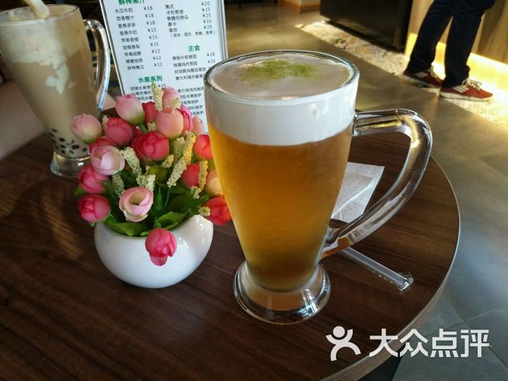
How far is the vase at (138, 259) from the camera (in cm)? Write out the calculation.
Edges: (95, 248), (213, 238)
Physical size across the view ≈ 10.4 cm
Apparent size = √((213 - 95)² + (248 - 238)²) = 118 px
Focal length ≈ 380 px
Depth = focal length · physical size / apparent size = 380 · 10.4 / 118 = 33.5 cm
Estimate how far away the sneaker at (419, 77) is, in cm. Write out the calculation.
Edges: (404, 79), (441, 79)
Physical size across the view ≈ 25.8 cm
Apparent size = 441 - 404 = 37 px
Depth = focal length · physical size / apparent size = 380 · 25.8 / 37 = 265.0 cm
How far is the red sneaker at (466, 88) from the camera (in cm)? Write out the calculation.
Edges: (439, 91), (493, 94)
Physical size across the view ≈ 33.9 cm
Apparent size = √((493 - 439)² + (94 - 91)²) = 54 px
Depth = focal length · physical size / apparent size = 380 · 33.9 / 54 = 238.6 cm
